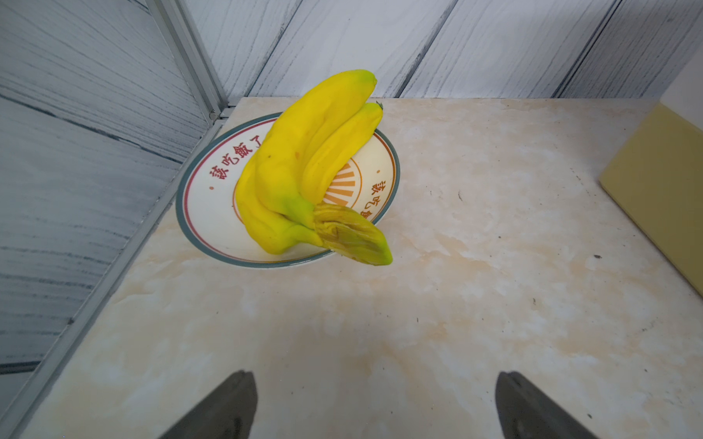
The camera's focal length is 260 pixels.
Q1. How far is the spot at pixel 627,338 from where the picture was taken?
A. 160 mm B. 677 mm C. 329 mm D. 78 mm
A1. A. 160 mm

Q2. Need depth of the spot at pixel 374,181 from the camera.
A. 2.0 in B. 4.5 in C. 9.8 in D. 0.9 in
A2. C. 9.8 in

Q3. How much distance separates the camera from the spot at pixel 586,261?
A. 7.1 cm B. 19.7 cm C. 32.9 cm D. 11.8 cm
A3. B. 19.7 cm

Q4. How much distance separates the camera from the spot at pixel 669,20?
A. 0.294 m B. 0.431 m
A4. A. 0.294 m

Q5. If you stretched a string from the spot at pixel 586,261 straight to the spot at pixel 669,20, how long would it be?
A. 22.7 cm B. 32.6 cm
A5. B. 32.6 cm

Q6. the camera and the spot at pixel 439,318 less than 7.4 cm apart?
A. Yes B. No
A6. B. No

